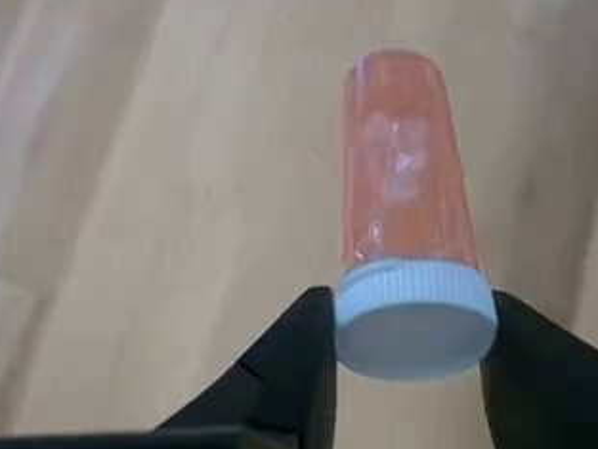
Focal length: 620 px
point x=516, y=132 camera distance (cm): 32.4
depth excess of point x=568, y=21 over point x=478, y=344 (cm): 23.6
the pinkish-orange bottle at pixel x=404, y=205/point x=2, y=237 closer to camera: pinkish-orange bottle at pixel x=404, y=205
